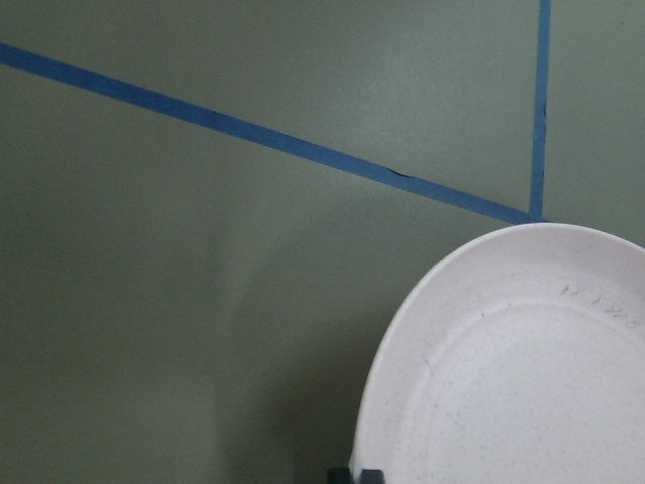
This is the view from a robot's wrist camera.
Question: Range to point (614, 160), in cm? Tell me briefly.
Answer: That's 32.3cm.

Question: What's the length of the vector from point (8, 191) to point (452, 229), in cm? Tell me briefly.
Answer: The distance is about 22.2cm.

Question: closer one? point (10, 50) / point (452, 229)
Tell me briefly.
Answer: Point (10, 50), I think.

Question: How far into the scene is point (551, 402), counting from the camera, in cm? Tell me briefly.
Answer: Looks like 22.3cm.

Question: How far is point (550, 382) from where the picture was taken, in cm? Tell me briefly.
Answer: Maybe 22.5cm.

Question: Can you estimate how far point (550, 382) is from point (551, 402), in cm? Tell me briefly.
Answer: ~0.9cm

